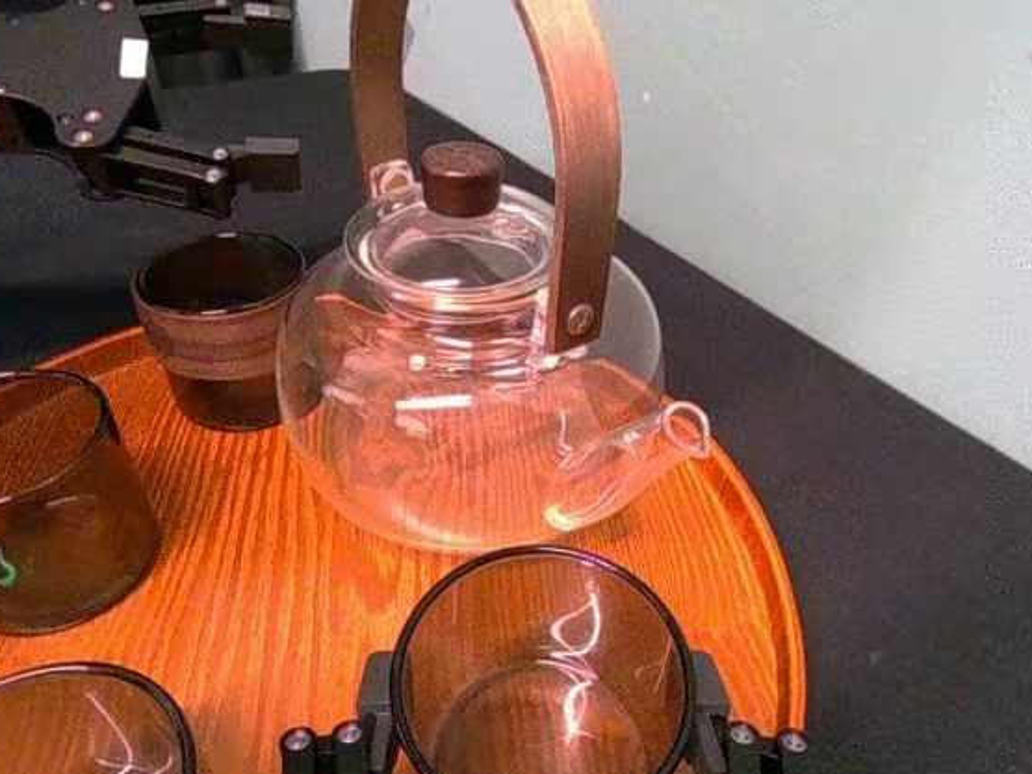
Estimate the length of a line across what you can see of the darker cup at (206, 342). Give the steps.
Actual size ≈ 8.5 cm
Opposite edges: (194, 421), (224, 234)
Size in pixels = √((224 - 194)² + (421 - 234)²) = 189 px
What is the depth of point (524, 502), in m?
0.235
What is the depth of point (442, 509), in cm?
24.0
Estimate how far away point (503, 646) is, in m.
0.204
